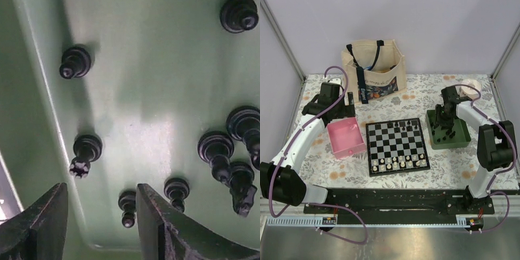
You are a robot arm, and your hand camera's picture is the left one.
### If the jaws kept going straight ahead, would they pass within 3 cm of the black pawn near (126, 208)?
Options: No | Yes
No

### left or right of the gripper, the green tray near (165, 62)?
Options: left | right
right

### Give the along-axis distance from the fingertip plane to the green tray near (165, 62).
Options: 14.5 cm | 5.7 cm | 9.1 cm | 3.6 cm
5.7 cm

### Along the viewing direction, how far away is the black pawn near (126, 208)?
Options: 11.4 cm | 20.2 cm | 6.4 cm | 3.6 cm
20.2 cm

